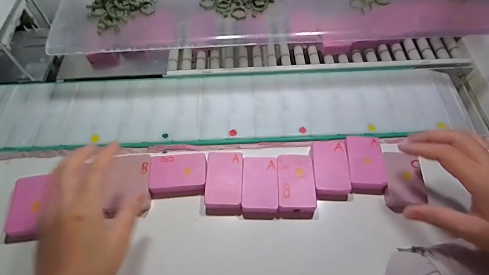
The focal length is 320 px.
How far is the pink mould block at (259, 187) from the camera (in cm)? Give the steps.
Opposite edges: (259, 157), (259, 219)
Actual span ≈ 7.6 cm
Span in pixels = 219 - 157 = 62 px
Depth = focal length · actual span / span in pixels = 320 · 7.6 / 62 = 39.2 cm
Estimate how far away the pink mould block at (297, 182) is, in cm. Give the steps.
Opposite edges: (296, 154), (297, 219)
Actual span ≈ 8.0 cm
Span in pixels = √((297 - 296)² + (219 - 154)²) = 65 px
Depth = focal length · actual span / span in pixels = 320 · 8.0 / 65 = 39.4 cm
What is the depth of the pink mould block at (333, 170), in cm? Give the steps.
Opposite edges: (326, 141), (335, 200)
Actual span ≈ 7.7 cm
Span in pixels = √((335 - 326)² + (200 - 141)²) = 60 px
Depth = focal length · actual span / span in pixels = 320 · 7.7 / 60 = 41.1 cm
